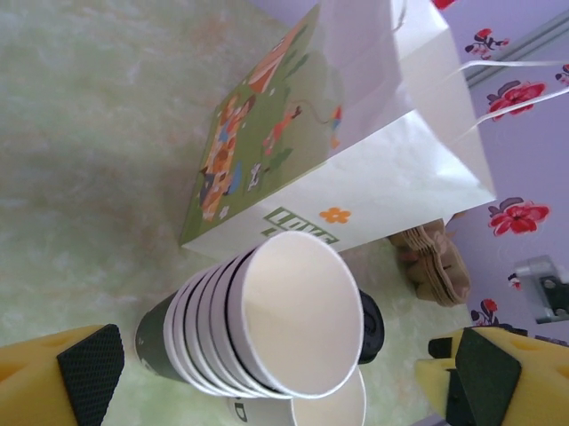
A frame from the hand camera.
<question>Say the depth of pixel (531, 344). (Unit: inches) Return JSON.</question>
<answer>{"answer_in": 3.1}</answer>
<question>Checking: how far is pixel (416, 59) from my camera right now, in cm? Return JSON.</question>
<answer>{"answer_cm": 34.0}</answer>
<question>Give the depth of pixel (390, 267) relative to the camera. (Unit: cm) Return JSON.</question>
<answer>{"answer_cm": 61.2}</answer>
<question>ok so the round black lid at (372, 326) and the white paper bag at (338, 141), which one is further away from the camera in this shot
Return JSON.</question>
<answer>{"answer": "round black lid"}</answer>
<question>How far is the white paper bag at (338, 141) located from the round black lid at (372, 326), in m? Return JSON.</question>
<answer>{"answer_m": 0.268}</answer>
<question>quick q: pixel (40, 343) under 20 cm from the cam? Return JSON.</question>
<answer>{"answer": true}</answer>
